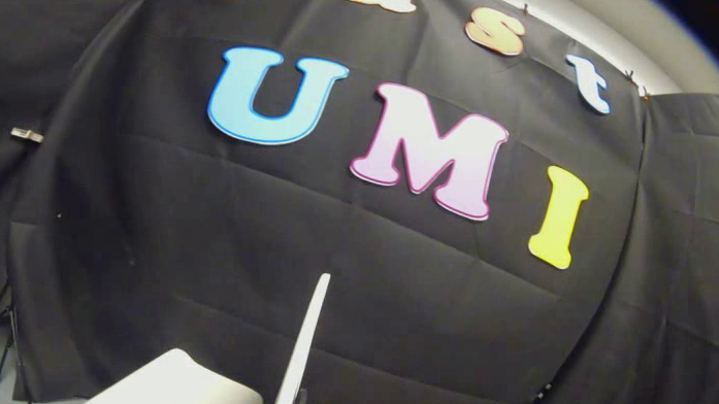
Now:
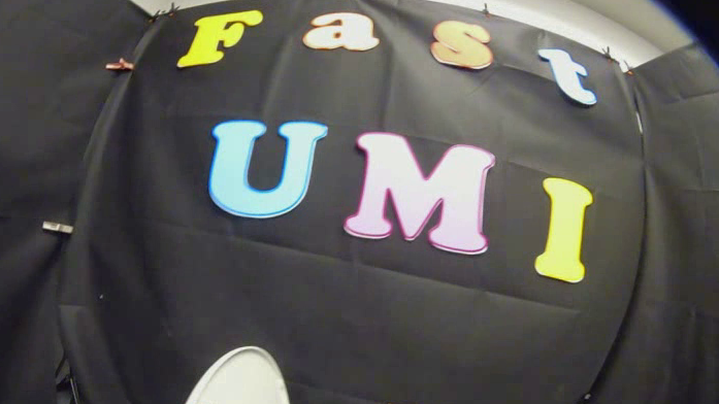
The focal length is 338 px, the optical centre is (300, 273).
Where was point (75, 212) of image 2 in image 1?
[50, 122]
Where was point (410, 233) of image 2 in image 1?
[416, 186]
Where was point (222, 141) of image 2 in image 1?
[233, 64]
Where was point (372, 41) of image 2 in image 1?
[409, 7]
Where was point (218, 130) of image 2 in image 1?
[230, 53]
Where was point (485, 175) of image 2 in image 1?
[497, 148]
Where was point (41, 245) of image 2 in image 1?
[5, 153]
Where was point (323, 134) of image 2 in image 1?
[343, 75]
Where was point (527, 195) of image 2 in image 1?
[532, 176]
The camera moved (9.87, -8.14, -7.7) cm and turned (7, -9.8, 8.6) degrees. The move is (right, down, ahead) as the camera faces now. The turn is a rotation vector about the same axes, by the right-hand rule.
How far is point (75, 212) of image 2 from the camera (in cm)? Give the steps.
Same point in image 1: (50, 122)
Lens distortion: too large to triangulate
Depth ≈ 104.0 cm
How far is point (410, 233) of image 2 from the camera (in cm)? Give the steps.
Same point in image 1: (416, 186)
Lens distortion: too large to triangulate
Depth ≈ 80.4 cm
